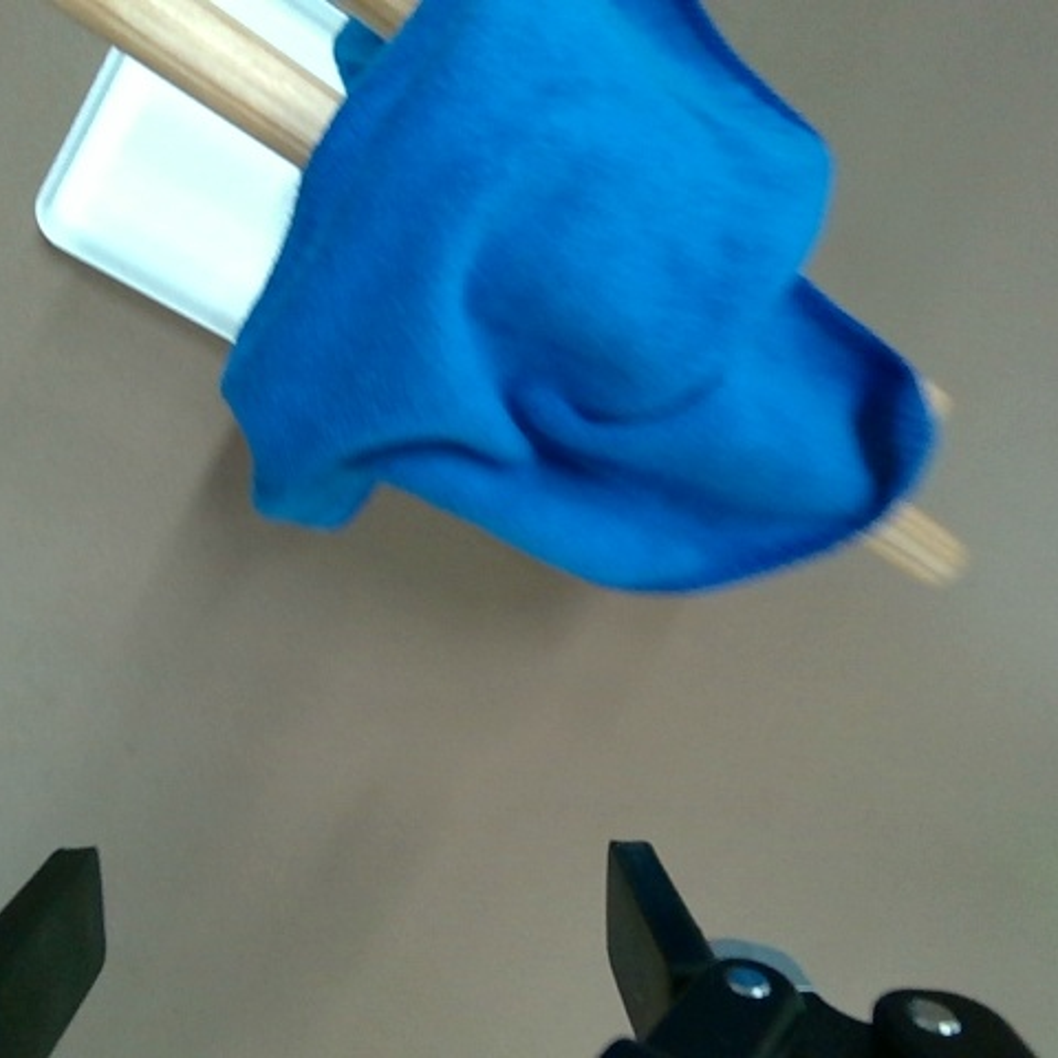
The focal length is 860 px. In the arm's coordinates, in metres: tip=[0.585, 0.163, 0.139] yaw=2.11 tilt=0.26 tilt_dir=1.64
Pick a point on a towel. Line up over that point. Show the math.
Towel: at (541, 318)
Spot straight below the gripper: (289, 635)
Offset right in the picture ~ 0.037 m
Offset up in the picture ~ 0.101 m
Picture right, in the arm's axes = (cos(yaw), sin(yaw)) = (cos(2.11), sin(2.11)) = (-0.513, 0.858)
Picture up, in the arm's axes = (-sin(yaw), cos(yaw)) = (-0.858, -0.513)
Move = offset right * picture right + offset up * picture up = 0.037 * (-0.513, 0.858) + 0.101 * (-0.858, -0.513) = (-0.106, -0.020) m
New position = tip + move = (0.585, 0.163) + (-0.106, -0.020) = (0.479, 0.143) m
Distance to move = sqrt((-0.106)**2 + (-0.020)**2) = 0.108 m
Lined up to begin with (within 0.02 m)? 0.108 >= 0.02, so no
